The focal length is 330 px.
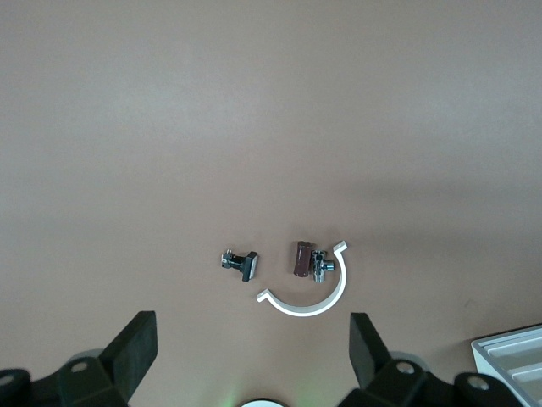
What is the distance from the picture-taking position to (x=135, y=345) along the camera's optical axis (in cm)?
12.7

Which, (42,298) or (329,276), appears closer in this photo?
(329,276)

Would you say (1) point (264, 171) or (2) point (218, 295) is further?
(2) point (218, 295)

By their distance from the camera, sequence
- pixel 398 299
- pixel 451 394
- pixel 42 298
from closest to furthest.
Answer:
pixel 451 394, pixel 398 299, pixel 42 298

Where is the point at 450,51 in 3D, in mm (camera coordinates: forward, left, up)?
(542, -294, 259)

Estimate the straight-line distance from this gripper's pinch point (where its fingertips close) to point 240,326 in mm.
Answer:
532

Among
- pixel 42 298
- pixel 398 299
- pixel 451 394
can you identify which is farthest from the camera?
pixel 42 298

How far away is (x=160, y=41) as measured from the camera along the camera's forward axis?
1.848 feet

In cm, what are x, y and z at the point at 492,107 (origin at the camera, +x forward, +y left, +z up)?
(55.5, -37.4, 17.0)

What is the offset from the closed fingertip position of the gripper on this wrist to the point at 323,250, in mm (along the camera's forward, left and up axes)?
(457, -104, -20)

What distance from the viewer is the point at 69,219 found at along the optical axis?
25.11 inches

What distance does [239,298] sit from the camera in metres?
0.651

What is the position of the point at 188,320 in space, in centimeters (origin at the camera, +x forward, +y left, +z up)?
(66.6, 17.3, -23.0)

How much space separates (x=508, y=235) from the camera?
1.959ft

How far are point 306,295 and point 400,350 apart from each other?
0.224 m

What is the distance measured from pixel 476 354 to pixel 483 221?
253 mm

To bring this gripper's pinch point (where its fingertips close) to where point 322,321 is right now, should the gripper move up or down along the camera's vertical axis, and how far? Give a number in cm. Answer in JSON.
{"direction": "down", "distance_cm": 16.5}

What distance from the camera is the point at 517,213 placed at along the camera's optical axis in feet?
1.931

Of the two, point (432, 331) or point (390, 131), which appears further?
point (432, 331)

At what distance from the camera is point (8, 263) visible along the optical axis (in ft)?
2.176

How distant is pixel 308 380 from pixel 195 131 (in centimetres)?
54.7

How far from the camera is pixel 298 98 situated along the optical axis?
57.0cm

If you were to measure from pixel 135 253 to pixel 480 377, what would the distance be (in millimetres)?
643

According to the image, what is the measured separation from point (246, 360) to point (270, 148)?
43.4 cm

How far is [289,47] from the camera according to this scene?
1.818 ft

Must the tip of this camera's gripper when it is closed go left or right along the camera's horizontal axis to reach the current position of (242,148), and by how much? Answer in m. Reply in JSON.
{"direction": "left", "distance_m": 0.046}

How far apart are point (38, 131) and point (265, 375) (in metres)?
0.651
